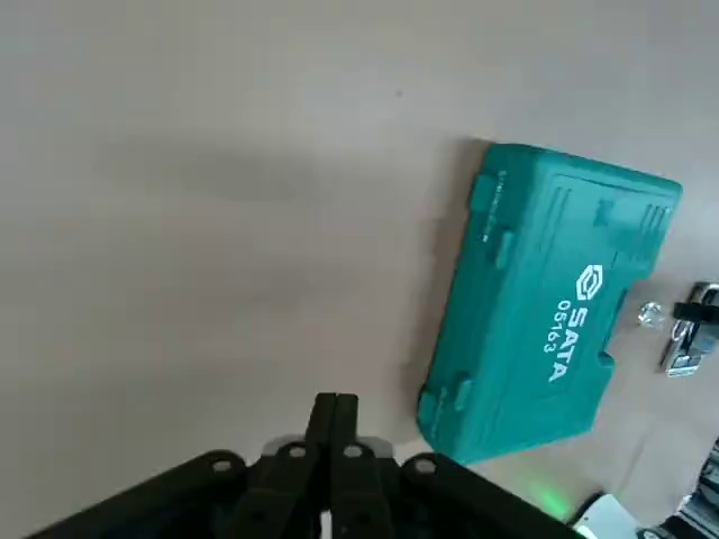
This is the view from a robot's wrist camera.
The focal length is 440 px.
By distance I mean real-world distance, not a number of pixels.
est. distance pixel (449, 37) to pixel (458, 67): 3 centimeters
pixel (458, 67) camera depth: 38 centimeters
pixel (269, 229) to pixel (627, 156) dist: 48 centimeters
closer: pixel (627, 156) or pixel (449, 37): Pixel (449, 37)
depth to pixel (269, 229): 34 centimeters
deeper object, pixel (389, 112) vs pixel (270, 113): Pixel (389, 112)
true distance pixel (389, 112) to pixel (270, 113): 10 centimeters
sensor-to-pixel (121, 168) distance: 28 centimeters
